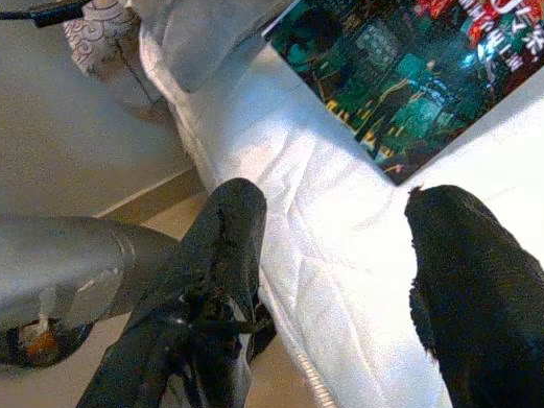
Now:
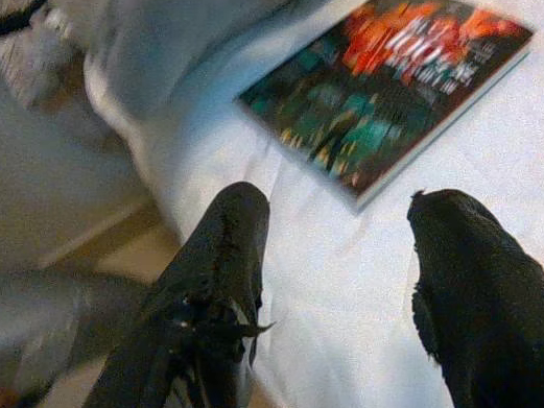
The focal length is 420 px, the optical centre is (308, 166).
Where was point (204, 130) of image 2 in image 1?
[246, 104]
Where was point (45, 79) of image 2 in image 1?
[103, 46]
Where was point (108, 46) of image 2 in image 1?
[164, 19]
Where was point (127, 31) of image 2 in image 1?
[182, 6]
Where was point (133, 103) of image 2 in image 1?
[182, 74]
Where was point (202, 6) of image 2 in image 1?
out of view
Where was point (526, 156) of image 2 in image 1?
out of view
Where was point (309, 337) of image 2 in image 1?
[333, 299]
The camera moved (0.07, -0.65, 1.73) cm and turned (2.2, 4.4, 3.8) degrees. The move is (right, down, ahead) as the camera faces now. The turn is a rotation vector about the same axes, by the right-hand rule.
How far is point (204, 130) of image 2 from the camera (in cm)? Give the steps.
Match in image 1: (246, 104)
Lens distortion: small
With the camera's turn undone = (246, 104) rotated by (-2.2, -4.4, -3.8) degrees = (209, 125)
Disparity in x = 209 - 204 = 5 px, too small to triangulate
Estimated depth ≈ 32.7 cm
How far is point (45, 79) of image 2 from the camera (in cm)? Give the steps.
Match in image 1: (103, 46)
Lens distortion: small
With the camera's turn undone = (103, 46) rotated by (-2.2, -4.4, -3.8) degrees = (56, 74)
Disparity in x = 56 - 45 = 11 px
Pixels from centre = 56 - 308 = -252 px
Depth = (focal length × move right - pixels from centre × move ahead) / disparity = (420 × 0.07 - (-252) × 1.73) / 11 = (29.4 - (-435.96)) / 11 = 465.36 / 11 = 42.3 cm
